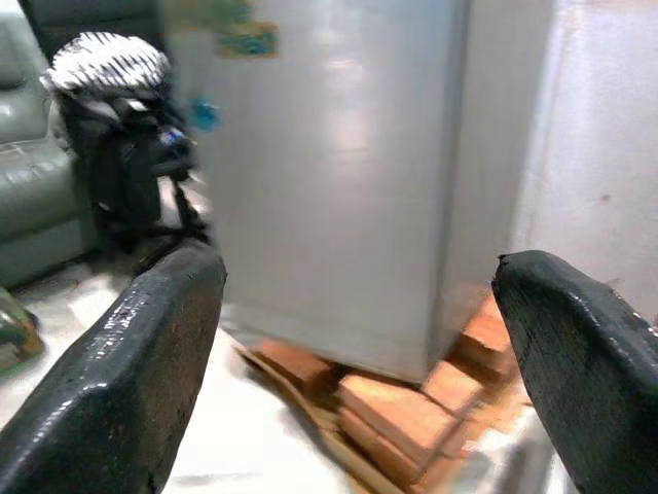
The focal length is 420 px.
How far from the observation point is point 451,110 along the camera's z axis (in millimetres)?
490

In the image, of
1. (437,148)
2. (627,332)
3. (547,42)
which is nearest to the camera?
(627,332)

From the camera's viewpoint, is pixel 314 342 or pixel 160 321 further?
pixel 314 342

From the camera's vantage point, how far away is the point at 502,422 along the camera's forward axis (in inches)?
33.20

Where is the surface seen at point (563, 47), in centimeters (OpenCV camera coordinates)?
(41.0, -33.7, 71.8)

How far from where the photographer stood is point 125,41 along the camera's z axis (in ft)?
4.09

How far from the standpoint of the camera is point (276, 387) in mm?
998

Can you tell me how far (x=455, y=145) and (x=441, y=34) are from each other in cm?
13.2

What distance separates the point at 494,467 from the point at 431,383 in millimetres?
227

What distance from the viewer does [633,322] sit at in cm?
6.5

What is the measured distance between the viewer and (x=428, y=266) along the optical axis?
605 millimetres

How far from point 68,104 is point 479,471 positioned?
4.534 feet

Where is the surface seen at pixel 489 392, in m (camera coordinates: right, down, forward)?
(0.327, 0.302, 0.835)

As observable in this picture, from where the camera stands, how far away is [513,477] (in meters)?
0.77

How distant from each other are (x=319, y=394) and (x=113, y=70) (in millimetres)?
1088

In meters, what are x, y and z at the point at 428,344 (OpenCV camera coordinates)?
(0.170, 0.172, 0.702)

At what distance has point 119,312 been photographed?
6.9 centimetres

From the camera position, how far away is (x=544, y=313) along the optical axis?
0.08 metres

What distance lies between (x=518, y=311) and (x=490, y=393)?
2.813ft

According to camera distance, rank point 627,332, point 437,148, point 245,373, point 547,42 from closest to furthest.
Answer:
point 627,332 < point 437,148 < point 547,42 < point 245,373

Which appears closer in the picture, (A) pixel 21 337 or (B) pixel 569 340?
(B) pixel 569 340

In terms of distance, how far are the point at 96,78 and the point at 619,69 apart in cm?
128.2
